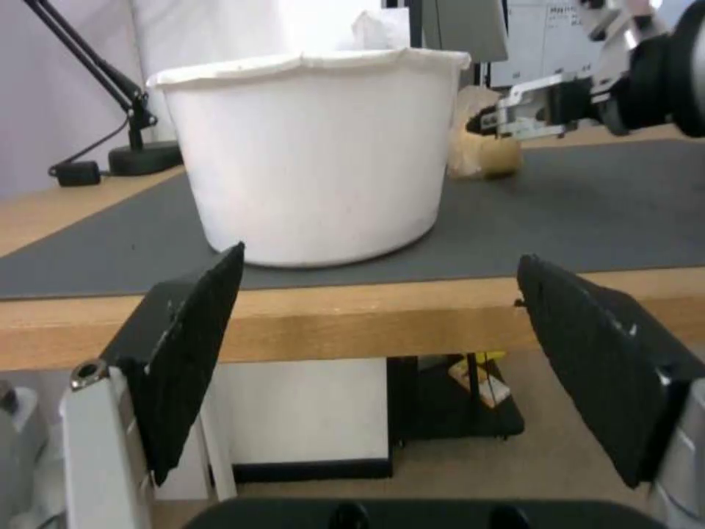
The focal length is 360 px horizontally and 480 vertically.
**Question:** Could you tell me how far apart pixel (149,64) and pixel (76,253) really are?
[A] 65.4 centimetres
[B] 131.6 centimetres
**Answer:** A

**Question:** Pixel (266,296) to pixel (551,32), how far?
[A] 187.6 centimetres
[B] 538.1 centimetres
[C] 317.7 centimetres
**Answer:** C

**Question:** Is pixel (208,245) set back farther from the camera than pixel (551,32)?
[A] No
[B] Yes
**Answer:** A

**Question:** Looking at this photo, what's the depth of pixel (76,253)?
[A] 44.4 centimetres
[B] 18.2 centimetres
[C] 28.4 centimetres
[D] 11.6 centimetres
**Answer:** C

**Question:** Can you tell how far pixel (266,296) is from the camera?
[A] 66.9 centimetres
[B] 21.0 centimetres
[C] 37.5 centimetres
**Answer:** B

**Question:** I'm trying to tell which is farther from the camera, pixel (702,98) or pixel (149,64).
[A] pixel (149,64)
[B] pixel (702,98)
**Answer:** A

